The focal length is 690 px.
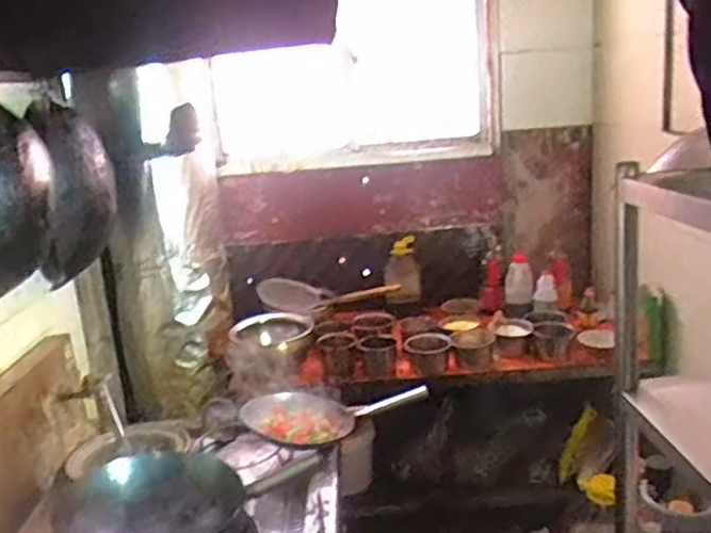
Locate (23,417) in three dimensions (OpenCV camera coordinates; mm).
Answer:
(-797, 363, 1661)

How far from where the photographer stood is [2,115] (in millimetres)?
1487

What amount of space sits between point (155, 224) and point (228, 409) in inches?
28.37

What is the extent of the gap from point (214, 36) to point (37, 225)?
83.2 cm

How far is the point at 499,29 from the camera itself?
247.8cm

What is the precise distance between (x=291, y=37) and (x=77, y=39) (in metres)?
0.68

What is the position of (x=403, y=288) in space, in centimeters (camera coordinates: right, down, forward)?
(18.1, 8.3, 261.1)

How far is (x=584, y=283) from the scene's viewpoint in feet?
8.08

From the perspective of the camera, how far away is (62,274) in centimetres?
197.5

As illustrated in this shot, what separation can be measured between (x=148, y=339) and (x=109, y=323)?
0.16 meters

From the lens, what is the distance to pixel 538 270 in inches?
99.05

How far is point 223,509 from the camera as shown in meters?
1.45

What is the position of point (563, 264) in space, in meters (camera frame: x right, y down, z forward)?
(0.742, -0.006, 2.466)

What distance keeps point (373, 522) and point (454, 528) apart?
0.952 ft

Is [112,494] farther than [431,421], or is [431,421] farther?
[431,421]

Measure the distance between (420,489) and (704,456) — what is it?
1399 mm

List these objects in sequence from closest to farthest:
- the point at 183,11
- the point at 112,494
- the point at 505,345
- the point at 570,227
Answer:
the point at 112,494 → the point at 183,11 → the point at 505,345 → the point at 570,227

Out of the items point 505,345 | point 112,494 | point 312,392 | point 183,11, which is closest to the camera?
point 112,494

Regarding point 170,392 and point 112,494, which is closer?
point 112,494

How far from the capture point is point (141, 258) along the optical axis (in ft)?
7.52

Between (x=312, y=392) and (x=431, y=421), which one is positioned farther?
(x=431, y=421)

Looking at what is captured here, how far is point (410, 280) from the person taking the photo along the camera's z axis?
259.6 centimetres

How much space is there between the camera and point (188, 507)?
4.803ft
